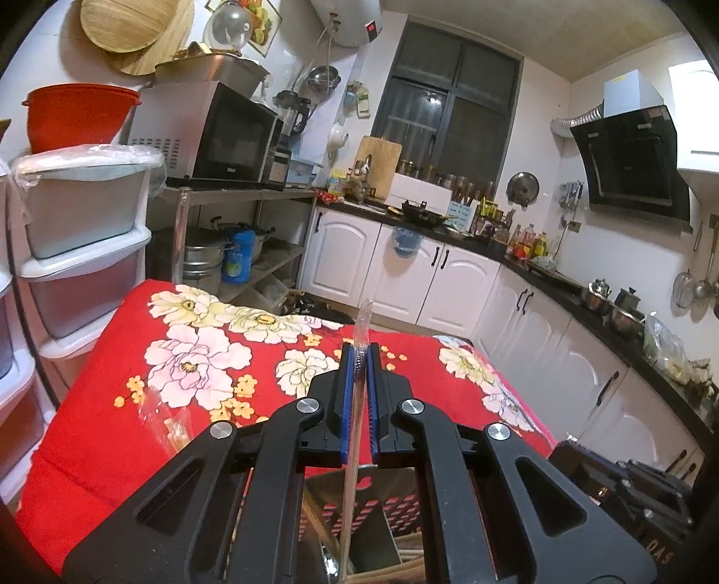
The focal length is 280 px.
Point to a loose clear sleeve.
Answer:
(166, 418)

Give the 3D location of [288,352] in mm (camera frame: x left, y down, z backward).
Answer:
(111, 105, -425)

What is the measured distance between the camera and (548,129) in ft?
5.702

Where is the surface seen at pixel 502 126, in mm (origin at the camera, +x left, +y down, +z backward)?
(-1264, -1403, -1897)

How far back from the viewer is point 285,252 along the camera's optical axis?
1.522m

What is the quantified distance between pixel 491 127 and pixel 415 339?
2.260 m

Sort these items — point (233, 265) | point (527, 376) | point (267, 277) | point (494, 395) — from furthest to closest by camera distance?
point (267, 277) → point (527, 376) → point (233, 265) → point (494, 395)

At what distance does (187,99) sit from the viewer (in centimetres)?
47.6

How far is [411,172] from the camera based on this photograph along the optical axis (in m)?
2.102

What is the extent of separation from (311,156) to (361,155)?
0.424m

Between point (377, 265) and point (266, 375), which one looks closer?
point (266, 375)

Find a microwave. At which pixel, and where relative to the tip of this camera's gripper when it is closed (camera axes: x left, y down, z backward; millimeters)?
(211, 134), offset (366, -414, -412)

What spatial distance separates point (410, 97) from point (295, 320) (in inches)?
92.31

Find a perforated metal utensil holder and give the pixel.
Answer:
(382, 525)

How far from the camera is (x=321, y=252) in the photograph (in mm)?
1758

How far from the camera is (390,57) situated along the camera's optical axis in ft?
5.680

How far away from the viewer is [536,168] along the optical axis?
186.1 cm

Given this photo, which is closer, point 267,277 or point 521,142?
point 267,277

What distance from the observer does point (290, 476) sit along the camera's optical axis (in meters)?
0.052

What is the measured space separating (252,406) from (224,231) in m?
0.777

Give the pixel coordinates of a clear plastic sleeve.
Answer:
[356,431]
